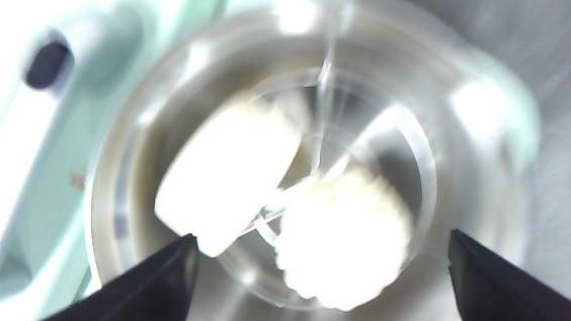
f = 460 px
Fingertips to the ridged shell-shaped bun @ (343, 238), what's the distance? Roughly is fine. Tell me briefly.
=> Approximately 0.06 m.
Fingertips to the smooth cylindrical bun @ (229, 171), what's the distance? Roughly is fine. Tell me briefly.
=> Approximately 0.06 m.
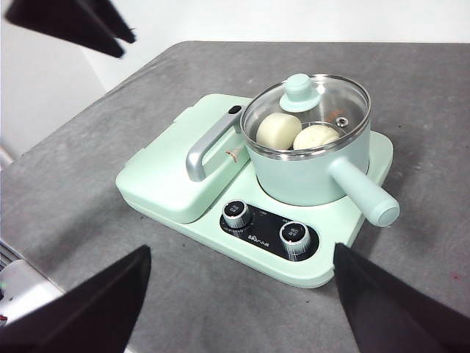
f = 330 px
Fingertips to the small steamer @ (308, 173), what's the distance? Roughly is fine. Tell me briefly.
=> Approximately 0.26 m.
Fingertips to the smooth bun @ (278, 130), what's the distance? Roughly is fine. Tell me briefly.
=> Approximately 0.32 m.
